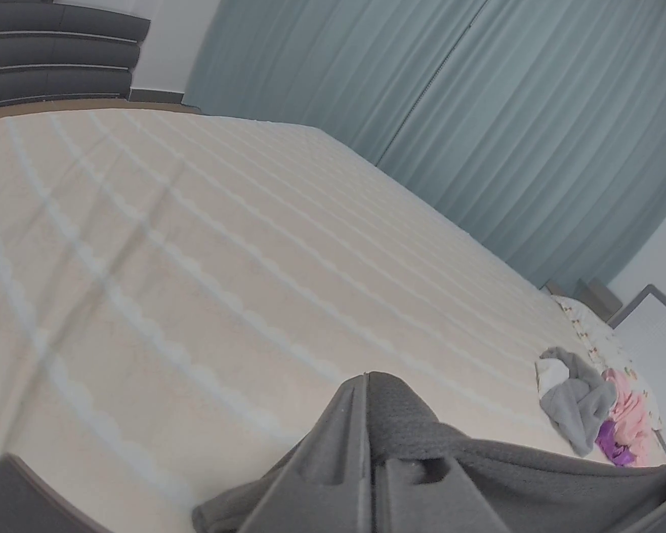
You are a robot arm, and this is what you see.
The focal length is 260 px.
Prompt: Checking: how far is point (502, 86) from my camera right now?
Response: approx. 98.7 cm

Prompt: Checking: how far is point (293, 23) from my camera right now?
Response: approx. 123.4 cm

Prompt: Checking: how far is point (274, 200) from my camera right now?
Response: approx. 44.6 cm

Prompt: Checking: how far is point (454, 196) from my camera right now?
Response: approx. 133.3 cm

